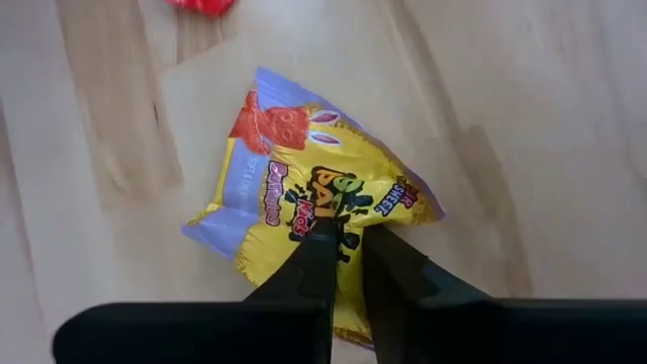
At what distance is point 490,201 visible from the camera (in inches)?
3.99

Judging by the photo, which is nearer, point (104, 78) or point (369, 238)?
point (369, 238)

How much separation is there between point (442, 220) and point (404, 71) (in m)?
0.050

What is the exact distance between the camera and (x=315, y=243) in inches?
3.35

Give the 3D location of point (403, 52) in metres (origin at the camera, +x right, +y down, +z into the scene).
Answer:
(0.027, -0.043, 0.109)

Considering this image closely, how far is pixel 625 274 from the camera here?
92 millimetres

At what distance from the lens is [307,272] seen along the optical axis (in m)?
0.069

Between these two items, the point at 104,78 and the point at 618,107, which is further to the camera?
the point at 104,78

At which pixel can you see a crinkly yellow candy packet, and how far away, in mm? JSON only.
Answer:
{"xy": [302, 192], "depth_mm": 100}

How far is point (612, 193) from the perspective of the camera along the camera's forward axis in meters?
0.094

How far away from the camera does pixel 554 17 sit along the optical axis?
0.324 feet

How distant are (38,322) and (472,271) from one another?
6.96 inches

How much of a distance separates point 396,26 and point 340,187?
0.192 ft

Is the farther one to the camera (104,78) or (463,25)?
(104,78)

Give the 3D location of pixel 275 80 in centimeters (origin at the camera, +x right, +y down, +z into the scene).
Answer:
(-1.6, -3.3, 11.0)

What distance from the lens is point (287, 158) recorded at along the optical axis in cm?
10.3

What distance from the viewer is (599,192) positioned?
9.5 centimetres

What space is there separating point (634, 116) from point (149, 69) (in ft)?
0.546
